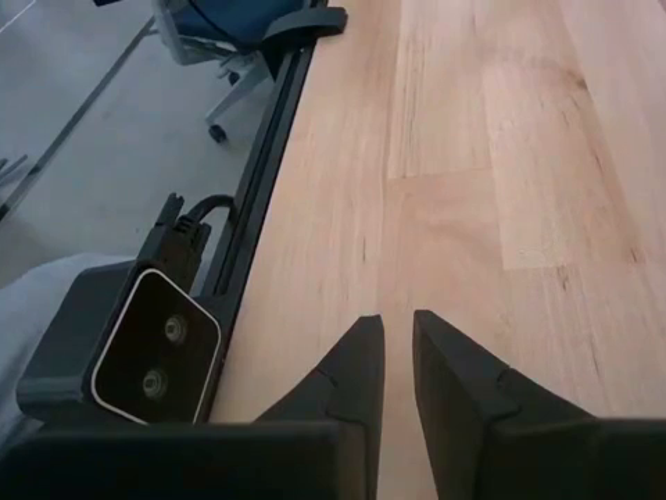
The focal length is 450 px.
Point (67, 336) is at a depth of 126 millimeters.
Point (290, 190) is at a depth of 223 millimeters.
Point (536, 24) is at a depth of 249 millimeters.
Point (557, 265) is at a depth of 156 millimeters.
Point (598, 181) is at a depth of 172 millimeters.
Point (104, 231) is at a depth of 1574 millimeters.
